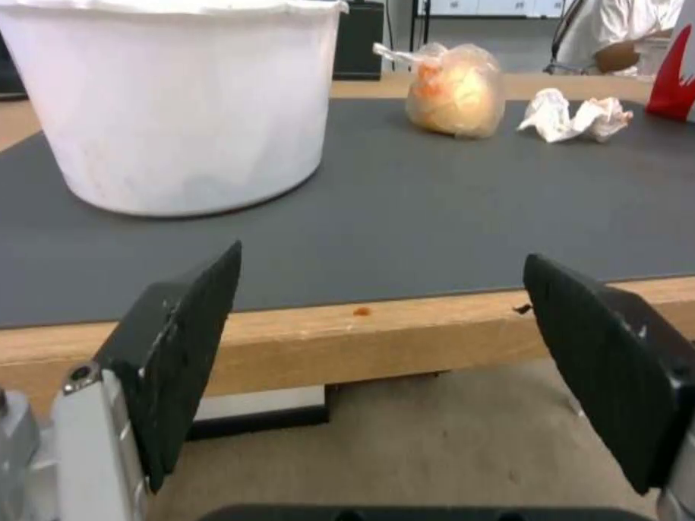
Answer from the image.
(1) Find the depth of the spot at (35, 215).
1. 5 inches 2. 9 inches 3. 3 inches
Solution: 2. 9 inches
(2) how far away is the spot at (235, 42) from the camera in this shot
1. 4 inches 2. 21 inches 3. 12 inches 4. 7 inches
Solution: 4. 7 inches
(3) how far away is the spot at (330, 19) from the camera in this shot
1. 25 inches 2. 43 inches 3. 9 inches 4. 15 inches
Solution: 3. 9 inches
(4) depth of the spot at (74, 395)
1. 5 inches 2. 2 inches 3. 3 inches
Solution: 3. 3 inches
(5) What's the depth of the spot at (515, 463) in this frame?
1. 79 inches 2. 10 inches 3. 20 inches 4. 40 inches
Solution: 4. 40 inches
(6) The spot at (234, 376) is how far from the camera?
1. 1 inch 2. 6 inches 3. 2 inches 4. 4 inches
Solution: 2. 6 inches
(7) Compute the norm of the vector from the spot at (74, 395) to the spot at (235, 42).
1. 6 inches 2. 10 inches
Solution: 1. 6 inches
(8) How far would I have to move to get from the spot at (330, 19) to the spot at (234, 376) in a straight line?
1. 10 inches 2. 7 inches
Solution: 2. 7 inches
